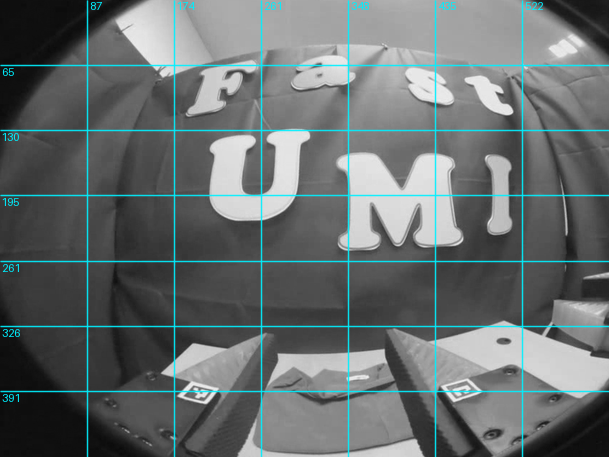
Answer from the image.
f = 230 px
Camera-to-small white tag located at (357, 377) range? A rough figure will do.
45 centimetres.
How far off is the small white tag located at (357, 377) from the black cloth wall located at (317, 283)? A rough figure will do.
33 centimetres.
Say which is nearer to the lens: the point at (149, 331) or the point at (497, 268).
The point at (497, 268).
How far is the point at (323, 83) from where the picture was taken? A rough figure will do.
74 centimetres.
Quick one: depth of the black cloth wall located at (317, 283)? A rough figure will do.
65 centimetres.
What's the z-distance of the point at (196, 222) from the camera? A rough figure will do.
73 centimetres.
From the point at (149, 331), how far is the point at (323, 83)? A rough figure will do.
137 centimetres.
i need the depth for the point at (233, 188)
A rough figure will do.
74 centimetres.
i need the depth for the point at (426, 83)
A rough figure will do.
63 centimetres.
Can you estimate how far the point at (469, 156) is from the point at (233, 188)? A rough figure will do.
81 centimetres.
